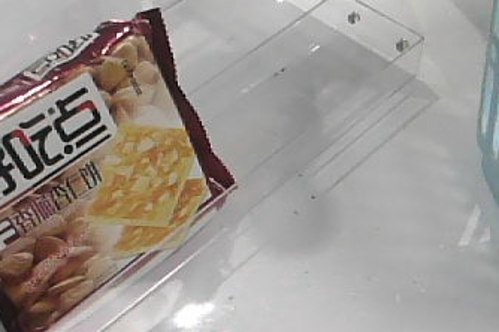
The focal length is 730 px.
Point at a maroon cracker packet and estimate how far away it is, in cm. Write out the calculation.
Location: (76, 172)
Edge pixels: (10, 79), (130, 263)
Apparent size = sqrt((130 - 10)**2 + (263 - 79)**2) = 220 px
Actual size ~ 11.1 cm
Distance = focal length * actual size / apparent size = 730 * 11.1 / 220 = 36.8 cm
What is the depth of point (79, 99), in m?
0.341
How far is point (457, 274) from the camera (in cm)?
41.8
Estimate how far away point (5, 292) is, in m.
0.349
